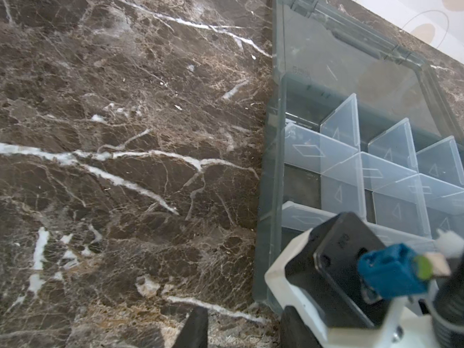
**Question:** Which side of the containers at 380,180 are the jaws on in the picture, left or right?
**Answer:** left

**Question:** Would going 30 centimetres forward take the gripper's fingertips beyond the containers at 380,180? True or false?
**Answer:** true

